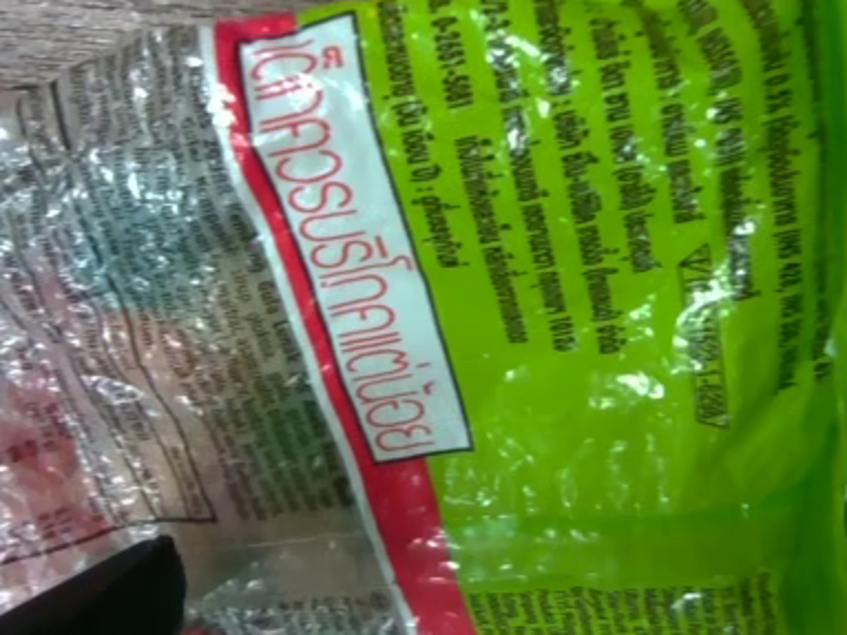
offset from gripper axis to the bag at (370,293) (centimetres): left by 1.8, up by 3.7
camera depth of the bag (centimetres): 8.7
